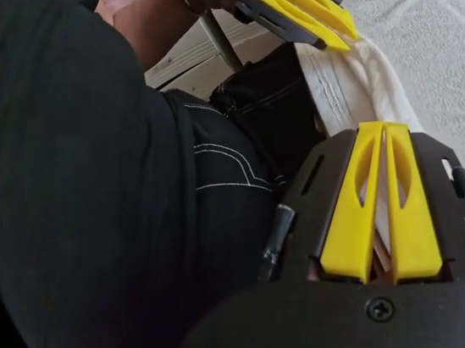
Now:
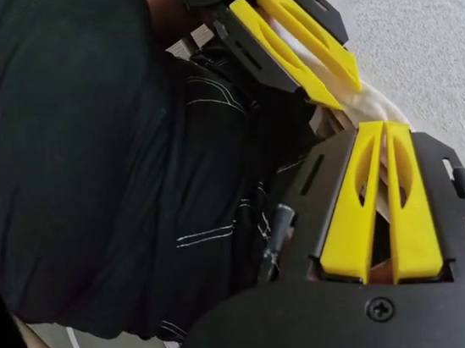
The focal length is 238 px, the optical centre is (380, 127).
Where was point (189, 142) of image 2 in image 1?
[208, 252]
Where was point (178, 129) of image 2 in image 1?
[194, 235]
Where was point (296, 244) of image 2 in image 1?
on the gripper
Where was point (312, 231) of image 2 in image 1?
on the gripper
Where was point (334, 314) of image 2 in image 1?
on the gripper
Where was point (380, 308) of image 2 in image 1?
on the gripper
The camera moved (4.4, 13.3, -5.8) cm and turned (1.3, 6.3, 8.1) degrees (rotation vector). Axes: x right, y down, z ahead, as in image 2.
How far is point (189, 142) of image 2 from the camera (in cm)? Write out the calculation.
Same point in image 1: (208, 252)
Lens distortion: too large to triangulate
Depth by eye ≈ 21.4 cm
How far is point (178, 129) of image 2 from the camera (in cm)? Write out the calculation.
Same point in image 1: (194, 235)
Lens distortion: too large to triangulate
Depth by eye ≈ 21.1 cm
